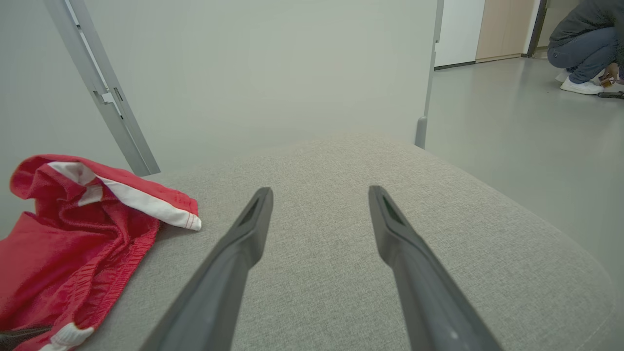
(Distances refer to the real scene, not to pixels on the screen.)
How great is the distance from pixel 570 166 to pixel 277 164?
161.7 cm

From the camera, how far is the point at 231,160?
463 mm

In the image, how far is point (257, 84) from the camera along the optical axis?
0.718 meters

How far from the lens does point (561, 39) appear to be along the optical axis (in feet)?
5.917

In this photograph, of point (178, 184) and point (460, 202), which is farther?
point (178, 184)

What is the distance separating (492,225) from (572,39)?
2604 mm

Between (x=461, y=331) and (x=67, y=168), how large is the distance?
31.4 centimetres

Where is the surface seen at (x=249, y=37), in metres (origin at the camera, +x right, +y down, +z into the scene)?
(-0.171, -0.382, 0.655)

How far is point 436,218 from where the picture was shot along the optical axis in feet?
0.914

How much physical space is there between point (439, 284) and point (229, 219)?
273mm

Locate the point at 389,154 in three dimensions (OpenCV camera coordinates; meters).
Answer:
(0.140, -0.038, 0.429)

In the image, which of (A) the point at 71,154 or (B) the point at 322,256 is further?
(A) the point at 71,154

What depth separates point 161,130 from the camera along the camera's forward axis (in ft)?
2.289

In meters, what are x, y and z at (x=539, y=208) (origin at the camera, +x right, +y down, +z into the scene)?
(0.968, 0.138, 0.985)

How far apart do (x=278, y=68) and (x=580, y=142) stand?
6.087 feet

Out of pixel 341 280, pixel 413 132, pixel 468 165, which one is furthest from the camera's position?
pixel 468 165

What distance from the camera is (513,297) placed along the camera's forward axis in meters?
0.196

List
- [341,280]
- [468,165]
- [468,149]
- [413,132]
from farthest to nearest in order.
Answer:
[468,149]
[468,165]
[413,132]
[341,280]

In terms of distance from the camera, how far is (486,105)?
2.033 meters

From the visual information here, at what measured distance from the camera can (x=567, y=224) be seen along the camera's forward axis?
0.883 metres

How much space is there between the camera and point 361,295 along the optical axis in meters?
0.207

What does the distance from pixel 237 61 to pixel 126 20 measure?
0.273 meters

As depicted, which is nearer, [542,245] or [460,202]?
[542,245]
